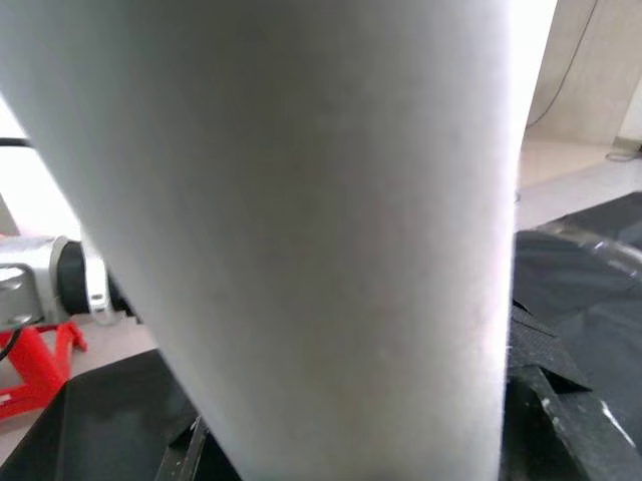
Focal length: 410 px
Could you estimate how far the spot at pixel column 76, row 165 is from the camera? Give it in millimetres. 44 millimetres
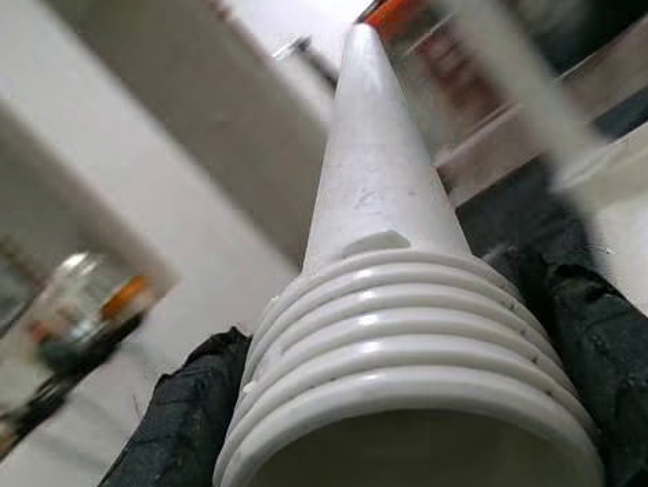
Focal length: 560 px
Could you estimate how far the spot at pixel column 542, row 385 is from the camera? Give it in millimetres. 62 millimetres
